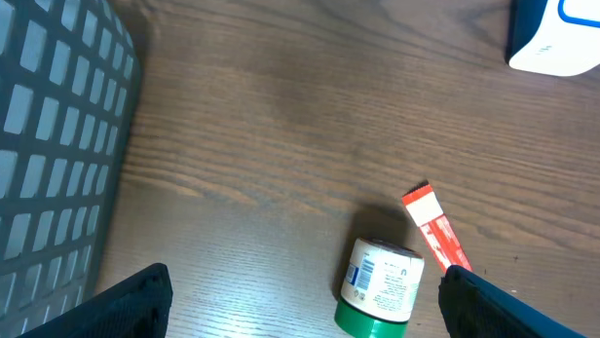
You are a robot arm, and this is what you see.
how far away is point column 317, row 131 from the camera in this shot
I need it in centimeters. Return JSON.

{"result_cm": 34.6}

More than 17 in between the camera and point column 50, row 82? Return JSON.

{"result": false}

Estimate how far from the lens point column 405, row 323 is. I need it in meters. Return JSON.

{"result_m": 0.279}

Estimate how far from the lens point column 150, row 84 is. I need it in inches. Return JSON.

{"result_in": 13.5}

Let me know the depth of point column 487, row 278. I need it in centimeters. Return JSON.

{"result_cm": 34.0}

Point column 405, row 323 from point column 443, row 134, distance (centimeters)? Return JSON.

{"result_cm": 20.2}

